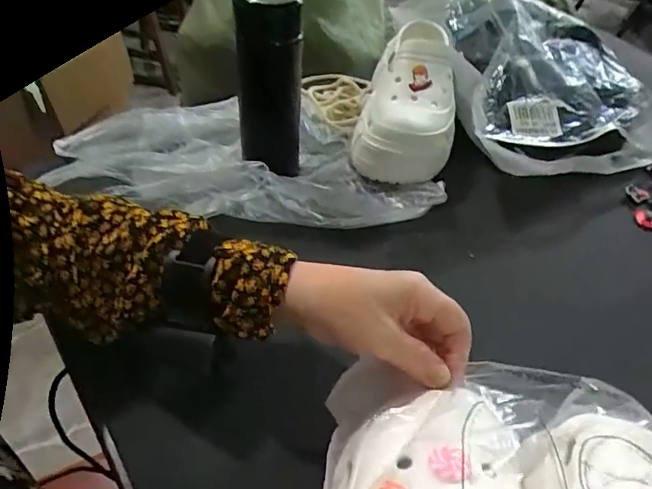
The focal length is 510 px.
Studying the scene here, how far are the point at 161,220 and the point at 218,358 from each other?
0.352ft

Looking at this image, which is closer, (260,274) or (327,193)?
(260,274)

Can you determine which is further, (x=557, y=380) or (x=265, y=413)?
(x=265, y=413)

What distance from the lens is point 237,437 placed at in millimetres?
371

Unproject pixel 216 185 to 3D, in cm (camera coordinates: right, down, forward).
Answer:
(-11.0, -5.9, 51.6)

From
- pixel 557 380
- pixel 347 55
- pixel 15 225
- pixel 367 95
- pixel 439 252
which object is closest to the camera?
pixel 557 380

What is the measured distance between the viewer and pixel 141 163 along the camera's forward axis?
53.0 centimetres

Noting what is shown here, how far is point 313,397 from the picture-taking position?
0.37 m

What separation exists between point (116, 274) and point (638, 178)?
0.59 metres

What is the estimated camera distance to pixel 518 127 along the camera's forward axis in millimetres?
543

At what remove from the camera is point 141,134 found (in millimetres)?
591

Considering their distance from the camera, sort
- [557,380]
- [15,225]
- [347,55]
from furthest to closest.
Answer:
1. [347,55]
2. [15,225]
3. [557,380]

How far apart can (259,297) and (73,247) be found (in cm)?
14.0

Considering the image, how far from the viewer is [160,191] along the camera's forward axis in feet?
1.69

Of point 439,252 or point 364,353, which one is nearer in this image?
point 364,353

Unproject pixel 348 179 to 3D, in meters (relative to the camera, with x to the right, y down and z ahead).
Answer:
(0.026, -0.073, 0.578)

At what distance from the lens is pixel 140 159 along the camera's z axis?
533mm

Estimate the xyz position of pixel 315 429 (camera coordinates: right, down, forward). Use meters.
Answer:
(-0.008, 0.132, 0.366)

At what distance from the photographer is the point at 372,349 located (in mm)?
320

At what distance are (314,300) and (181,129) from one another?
1.246ft

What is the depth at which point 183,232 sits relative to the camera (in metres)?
0.36

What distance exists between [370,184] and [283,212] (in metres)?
0.12

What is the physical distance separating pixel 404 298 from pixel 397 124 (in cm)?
25.9
